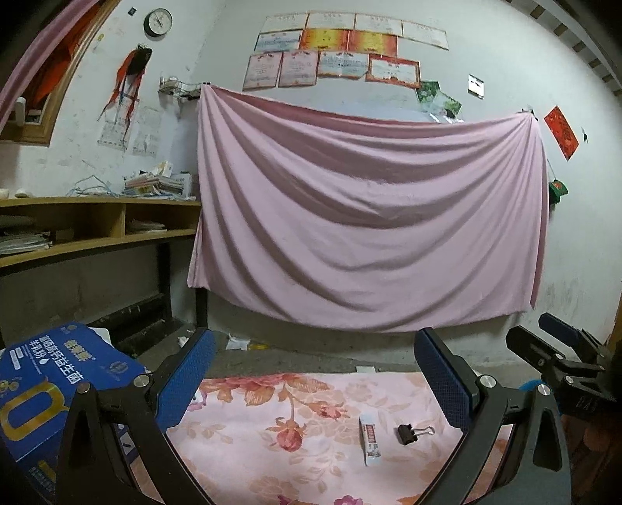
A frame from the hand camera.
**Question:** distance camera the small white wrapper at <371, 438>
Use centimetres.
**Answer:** ~19.1 cm.

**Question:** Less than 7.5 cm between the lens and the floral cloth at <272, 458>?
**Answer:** No.

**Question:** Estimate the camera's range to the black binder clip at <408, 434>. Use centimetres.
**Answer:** ~19.2 cm.

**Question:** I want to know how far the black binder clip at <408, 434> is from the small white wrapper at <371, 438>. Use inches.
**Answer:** ~1.7 in.

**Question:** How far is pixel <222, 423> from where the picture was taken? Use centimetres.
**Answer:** ~18.1 cm.

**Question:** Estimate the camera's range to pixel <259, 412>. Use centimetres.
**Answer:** ~21.1 cm.

